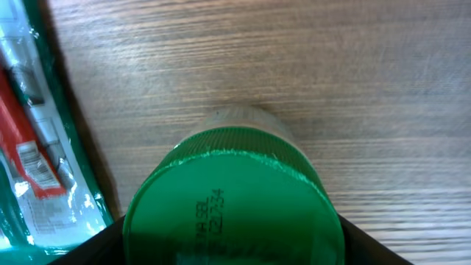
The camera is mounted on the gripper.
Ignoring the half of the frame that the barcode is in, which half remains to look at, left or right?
Right

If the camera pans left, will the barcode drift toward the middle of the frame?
Yes

